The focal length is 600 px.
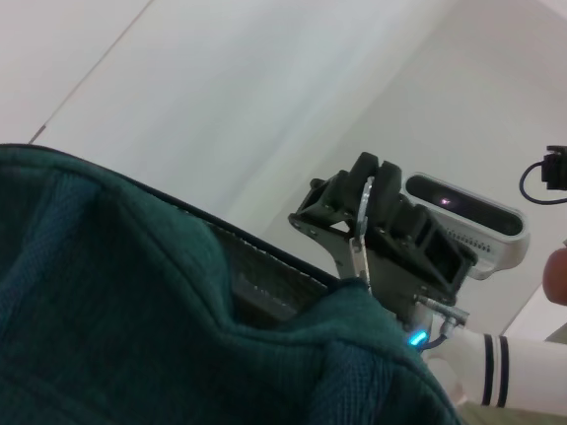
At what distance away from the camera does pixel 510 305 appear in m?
1.706

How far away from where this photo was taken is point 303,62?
1.061 meters

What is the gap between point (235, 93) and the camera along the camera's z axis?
0.917 metres

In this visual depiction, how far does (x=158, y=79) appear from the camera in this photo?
717mm

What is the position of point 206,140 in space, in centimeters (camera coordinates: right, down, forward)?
(-12.1, -11.4, 94.1)

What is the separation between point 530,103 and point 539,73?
0.086m

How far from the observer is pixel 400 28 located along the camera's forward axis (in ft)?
4.698

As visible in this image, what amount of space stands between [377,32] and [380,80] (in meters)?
0.300

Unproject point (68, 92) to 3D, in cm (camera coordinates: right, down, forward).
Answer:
(-21.6, -12.1, 60.0)

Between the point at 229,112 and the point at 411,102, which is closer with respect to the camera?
the point at 229,112

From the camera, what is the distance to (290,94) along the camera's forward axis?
1.112 metres

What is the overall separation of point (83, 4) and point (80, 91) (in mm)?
102

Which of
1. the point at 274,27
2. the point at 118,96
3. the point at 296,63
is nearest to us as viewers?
the point at 118,96

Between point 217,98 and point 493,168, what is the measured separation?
3.421 ft

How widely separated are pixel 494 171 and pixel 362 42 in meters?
0.630

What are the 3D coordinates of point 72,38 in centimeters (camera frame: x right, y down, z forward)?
(-19.6, -16.2, 55.6)

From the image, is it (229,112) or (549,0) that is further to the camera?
(549,0)

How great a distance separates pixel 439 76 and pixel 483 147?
0.763ft

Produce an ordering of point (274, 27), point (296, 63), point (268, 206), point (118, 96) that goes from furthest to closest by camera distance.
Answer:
point (268, 206) > point (296, 63) > point (274, 27) > point (118, 96)

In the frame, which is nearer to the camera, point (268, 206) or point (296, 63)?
point (296, 63)

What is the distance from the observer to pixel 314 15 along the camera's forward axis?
3.185ft

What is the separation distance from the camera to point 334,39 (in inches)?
44.14

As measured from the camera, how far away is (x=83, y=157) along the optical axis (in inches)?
27.40
